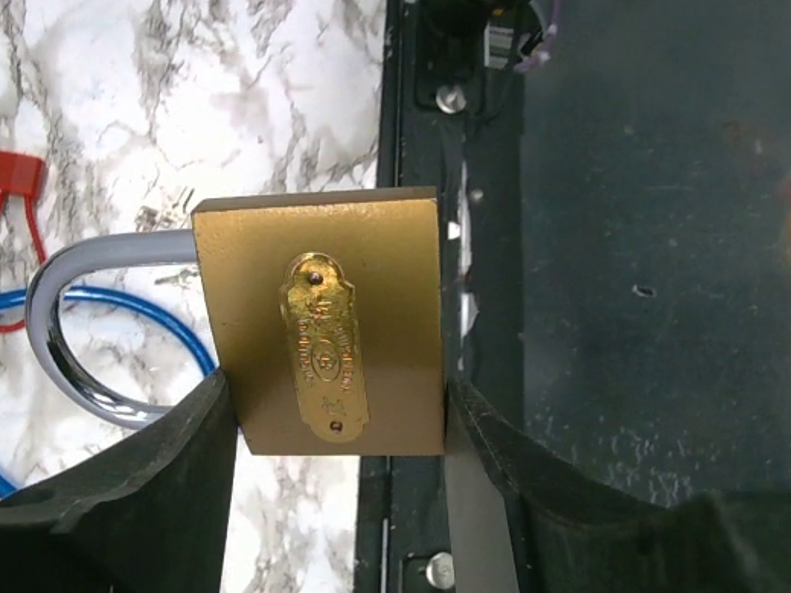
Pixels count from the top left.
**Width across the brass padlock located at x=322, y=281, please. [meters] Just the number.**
0.049

